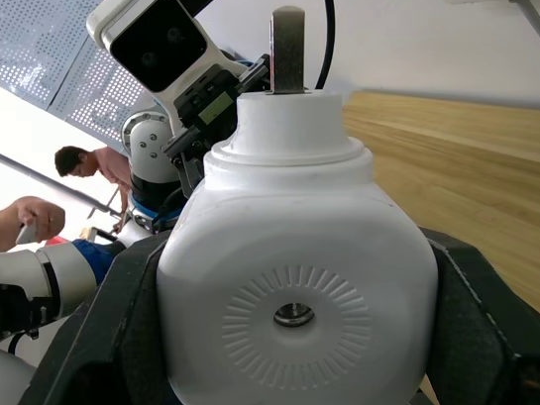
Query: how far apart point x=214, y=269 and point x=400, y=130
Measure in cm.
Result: Close to 59.6 cm.
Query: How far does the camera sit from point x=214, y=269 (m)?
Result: Roughly 0.072 m.
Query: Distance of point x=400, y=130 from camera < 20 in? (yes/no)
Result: no
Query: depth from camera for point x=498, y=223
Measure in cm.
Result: It's 40.4 cm away.
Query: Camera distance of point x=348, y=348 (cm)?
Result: I'd estimate 7.8 cm.
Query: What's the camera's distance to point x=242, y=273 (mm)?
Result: It's about 72 mm away.
